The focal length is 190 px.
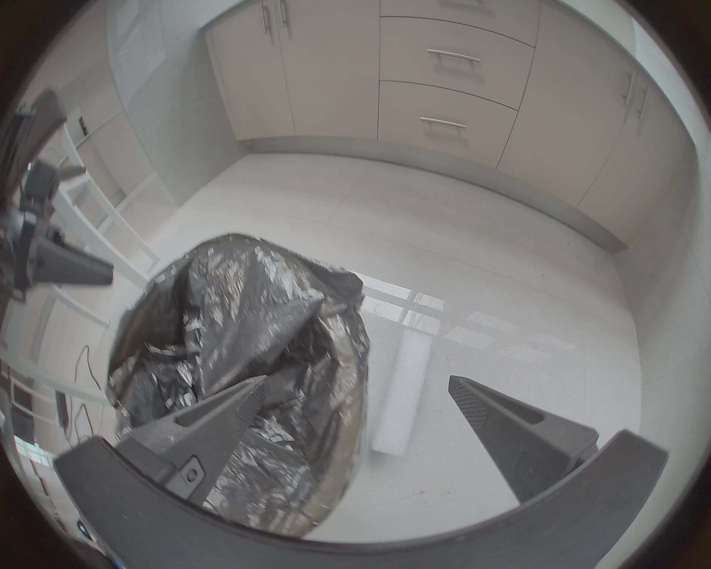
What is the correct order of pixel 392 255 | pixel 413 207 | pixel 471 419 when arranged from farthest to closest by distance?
1. pixel 413 207
2. pixel 392 255
3. pixel 471 419

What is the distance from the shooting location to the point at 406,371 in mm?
325

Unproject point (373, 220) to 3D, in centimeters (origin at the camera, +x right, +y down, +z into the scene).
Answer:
(4.9, -18.3, 53.5)

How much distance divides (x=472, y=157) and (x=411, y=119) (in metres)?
0.247

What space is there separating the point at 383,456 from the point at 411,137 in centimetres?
87.8

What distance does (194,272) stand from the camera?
0.133 m

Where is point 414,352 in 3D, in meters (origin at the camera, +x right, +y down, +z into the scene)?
(0.111, 0.129, 0.342)

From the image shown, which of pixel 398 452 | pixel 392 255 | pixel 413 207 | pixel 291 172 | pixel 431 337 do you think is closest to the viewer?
pixel 398 452

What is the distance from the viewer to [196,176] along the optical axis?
670 mm

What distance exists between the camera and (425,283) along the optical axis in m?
0.420

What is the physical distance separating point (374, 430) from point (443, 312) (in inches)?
10.42

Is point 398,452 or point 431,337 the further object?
point 431,337

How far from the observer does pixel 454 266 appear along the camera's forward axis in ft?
1.460

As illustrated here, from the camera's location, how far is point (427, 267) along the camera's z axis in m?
0.444

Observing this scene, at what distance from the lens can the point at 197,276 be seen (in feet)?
0.436

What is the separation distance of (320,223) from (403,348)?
0.401 meters

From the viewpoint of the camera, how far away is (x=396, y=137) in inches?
23.04

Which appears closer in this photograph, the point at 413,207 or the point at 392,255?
the point at 392,255

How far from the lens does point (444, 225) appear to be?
1.712 feet

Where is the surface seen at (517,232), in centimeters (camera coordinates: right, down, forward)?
(54.0, -17.3, 51.1)

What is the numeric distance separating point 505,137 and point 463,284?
52.1 centimetres

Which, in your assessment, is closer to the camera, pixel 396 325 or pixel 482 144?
pixel 396 325

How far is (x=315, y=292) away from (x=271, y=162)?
38.94 inches
